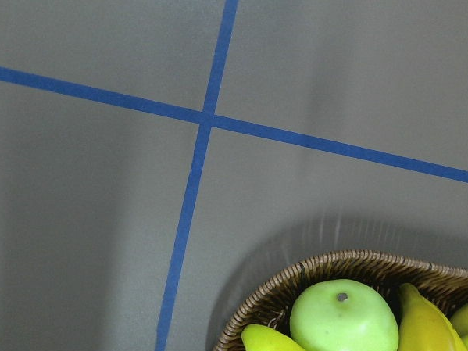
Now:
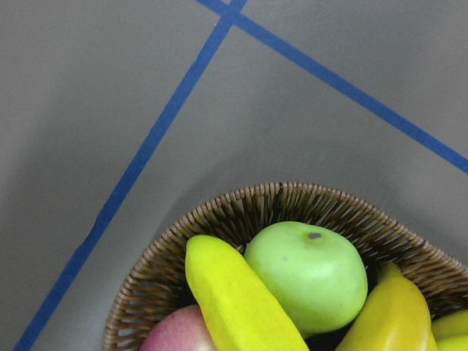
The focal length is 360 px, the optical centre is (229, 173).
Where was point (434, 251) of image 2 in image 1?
[441, 269]
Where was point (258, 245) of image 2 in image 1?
[300, 321]
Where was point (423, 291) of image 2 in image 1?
[441, 293]
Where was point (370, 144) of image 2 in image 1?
[361, 184]
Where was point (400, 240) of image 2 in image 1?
[411, 268]
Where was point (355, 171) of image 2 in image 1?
[355, 212]
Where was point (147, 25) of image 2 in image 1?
[138, 156]
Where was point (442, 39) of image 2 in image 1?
[397, 70]
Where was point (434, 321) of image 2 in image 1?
[455, 313]
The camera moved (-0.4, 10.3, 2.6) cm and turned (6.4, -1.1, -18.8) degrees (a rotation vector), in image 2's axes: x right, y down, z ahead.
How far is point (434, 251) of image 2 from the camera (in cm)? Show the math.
In image 1: (441, 269)
Lens distortion: small
With the camera's turn undone = (441, 269) rotated by (-6.4, 1.1, 18.8) degrees = (409, 384)
Disparity in y = 384 − 251 = 133 px
Pixels from centre = 384 − 173 = 211 px
Depth = (focal length × move down − pixels from centre × move ahead) / disparity = (360 × 10.3 − 211 × 2.6) / 133 = (3708 − 548.6) / 133 = 3159.4 / 133 = 23.8 cm
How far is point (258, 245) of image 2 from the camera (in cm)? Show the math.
In image 1: (300, 321)
Lens distortion: small
With the camera's turn undone = (300, 321) rotated by (-6.4, 1.1, 18.8) degrees = (250, 388)
Disparity in y = 388 − 245 = 143 px
Pixels from centre = 388 − 173 = 215 px
Depth = (focal length × move down − pixels from centre × move ahead) / disparity = (360 × 10.3 − 215 × 2.6) / 143 = (3708 − 559) / 143 = 3149 / 143 = 22.0 cm
